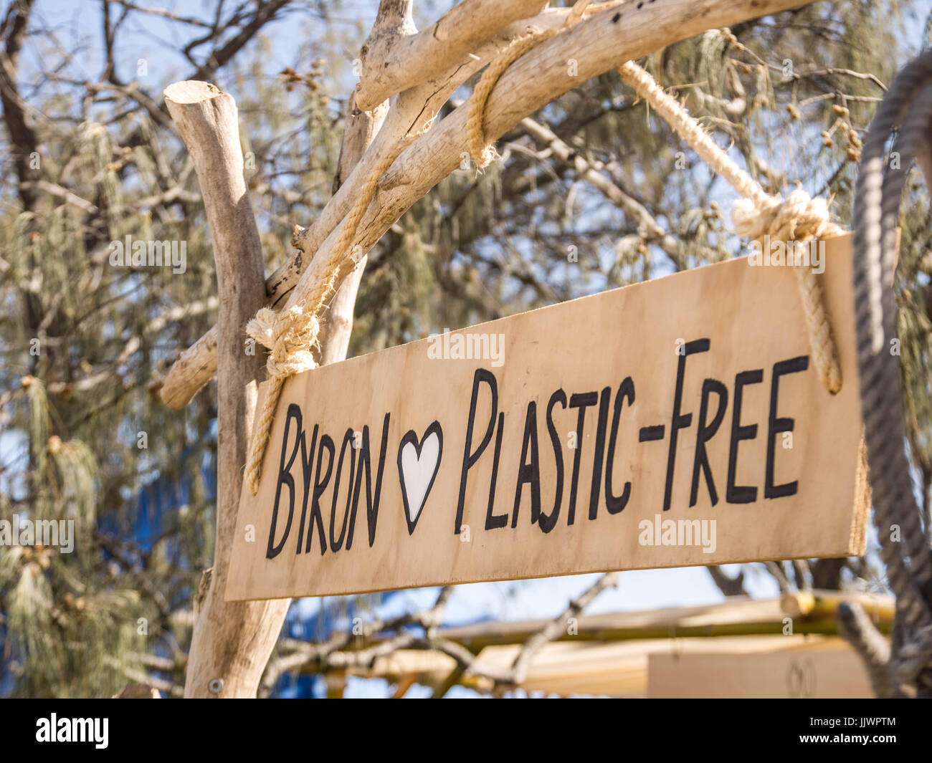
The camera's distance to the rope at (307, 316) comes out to two hundred centimetres.
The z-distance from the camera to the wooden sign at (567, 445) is one hundred sixty-two centimetres.
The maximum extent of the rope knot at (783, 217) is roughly eleven centimetres.
